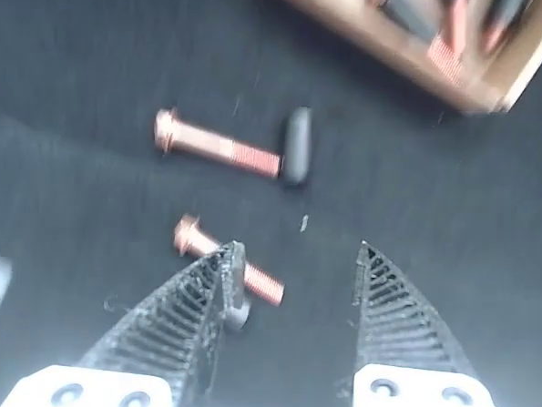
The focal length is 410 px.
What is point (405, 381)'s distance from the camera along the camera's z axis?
79 millimetres

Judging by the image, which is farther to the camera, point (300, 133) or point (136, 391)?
point (300, 133)

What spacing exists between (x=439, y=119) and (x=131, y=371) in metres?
0.221

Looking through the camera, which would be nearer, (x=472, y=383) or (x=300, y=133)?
(x=472, y=383)

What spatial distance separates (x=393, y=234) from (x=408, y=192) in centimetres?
2.7

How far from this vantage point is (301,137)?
0.242 meters

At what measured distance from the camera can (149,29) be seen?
0.789 feet

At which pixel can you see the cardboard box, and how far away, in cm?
(409, 53), 21.9 cm

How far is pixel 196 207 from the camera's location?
0.253m

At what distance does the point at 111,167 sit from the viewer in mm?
251

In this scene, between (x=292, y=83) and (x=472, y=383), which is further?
(x=292, y=83)

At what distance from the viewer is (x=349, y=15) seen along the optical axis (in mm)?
213

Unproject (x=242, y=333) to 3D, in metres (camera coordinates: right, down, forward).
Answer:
(-0.018, 0.084, 0.268)

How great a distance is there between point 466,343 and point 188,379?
234mm

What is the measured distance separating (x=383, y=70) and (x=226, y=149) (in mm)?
103

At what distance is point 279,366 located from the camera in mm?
272

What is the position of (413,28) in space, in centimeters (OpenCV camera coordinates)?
(7.3, -9.0, 21.3)

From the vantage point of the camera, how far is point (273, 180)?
0.251 m
